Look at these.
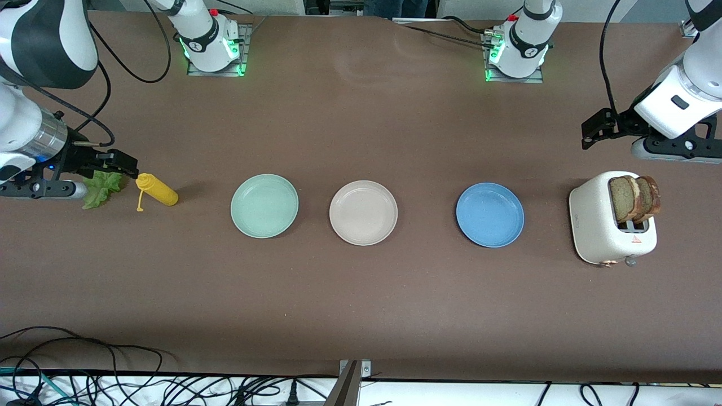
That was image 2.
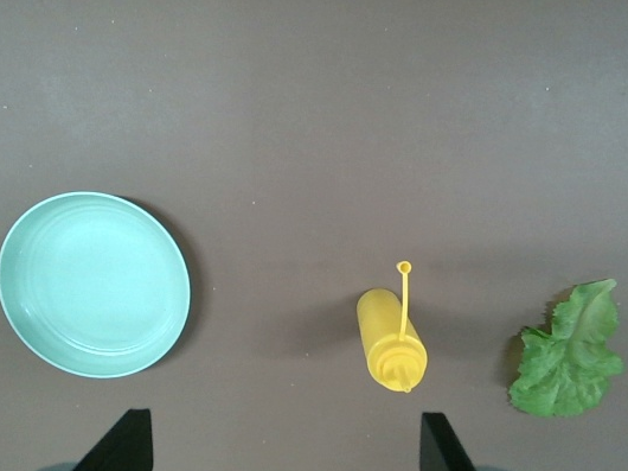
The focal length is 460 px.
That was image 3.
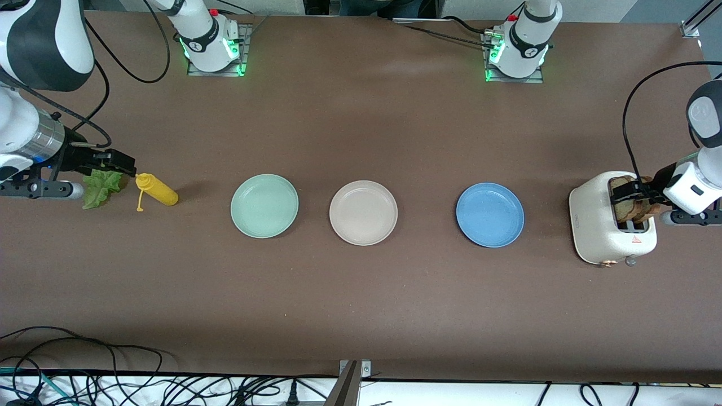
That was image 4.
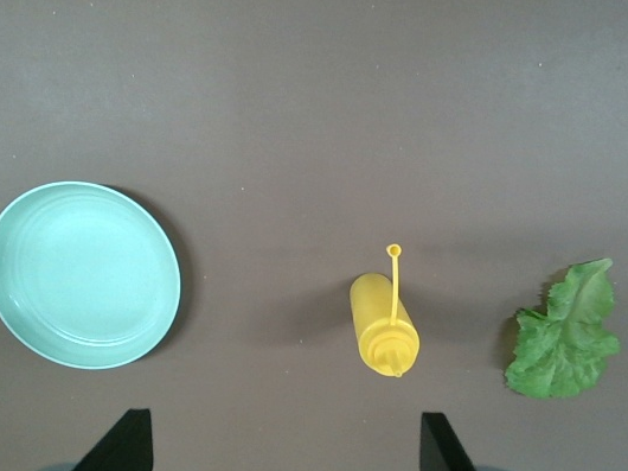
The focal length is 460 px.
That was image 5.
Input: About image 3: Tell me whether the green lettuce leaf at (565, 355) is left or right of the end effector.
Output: right
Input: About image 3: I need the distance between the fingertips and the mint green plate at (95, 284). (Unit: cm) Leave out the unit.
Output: 40.1
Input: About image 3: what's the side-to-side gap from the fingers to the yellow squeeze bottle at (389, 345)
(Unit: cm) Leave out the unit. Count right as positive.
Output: 6.6
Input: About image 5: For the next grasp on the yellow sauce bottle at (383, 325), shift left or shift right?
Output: right
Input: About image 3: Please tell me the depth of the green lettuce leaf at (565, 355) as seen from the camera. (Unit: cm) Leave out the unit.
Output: 50.2
